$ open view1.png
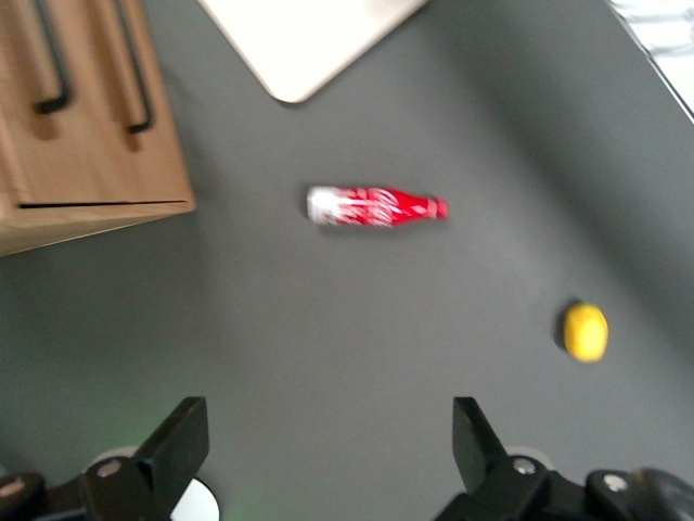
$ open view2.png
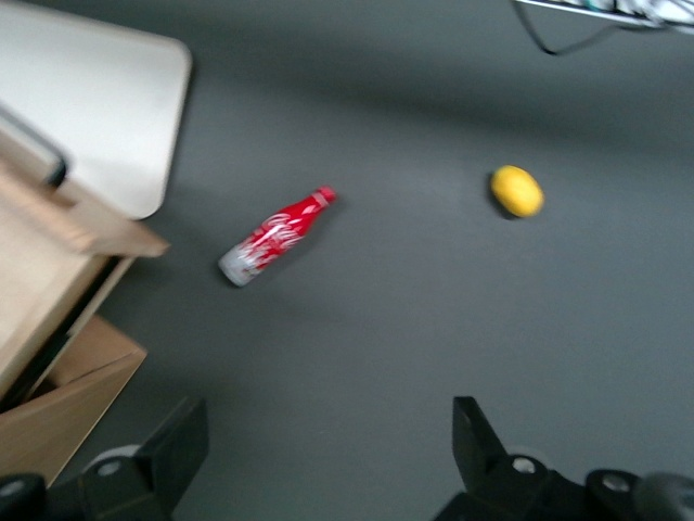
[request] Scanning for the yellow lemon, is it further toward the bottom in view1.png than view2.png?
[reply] yes
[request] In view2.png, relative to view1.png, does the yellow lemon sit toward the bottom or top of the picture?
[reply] top
